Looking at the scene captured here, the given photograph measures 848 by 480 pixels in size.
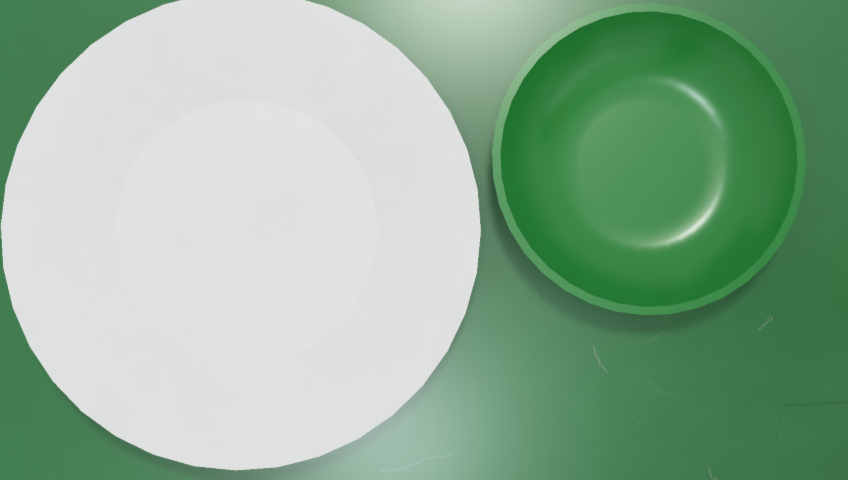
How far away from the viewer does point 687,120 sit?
19.84 inches

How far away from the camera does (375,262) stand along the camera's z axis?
1.643 feet

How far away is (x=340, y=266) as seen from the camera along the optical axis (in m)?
0.501

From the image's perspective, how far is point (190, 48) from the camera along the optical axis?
1.631 feet

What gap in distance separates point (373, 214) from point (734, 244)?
13.2 cm

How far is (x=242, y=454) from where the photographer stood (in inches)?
19.08

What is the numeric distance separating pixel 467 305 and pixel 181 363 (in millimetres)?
107

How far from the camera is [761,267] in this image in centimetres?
48.3

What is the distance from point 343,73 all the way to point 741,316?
0.172 metres

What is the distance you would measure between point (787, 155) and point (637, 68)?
0.207ft

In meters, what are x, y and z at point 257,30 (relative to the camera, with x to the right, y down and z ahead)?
(-0.061, -0.076, 0.496)

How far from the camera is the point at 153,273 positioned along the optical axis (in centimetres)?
50.1

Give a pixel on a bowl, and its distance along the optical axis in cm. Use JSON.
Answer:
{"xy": [648, 159], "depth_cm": 50.3}

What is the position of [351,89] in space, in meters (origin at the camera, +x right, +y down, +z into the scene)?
(-0.027, -0.055, 0.498)

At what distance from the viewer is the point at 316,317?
1.641ft
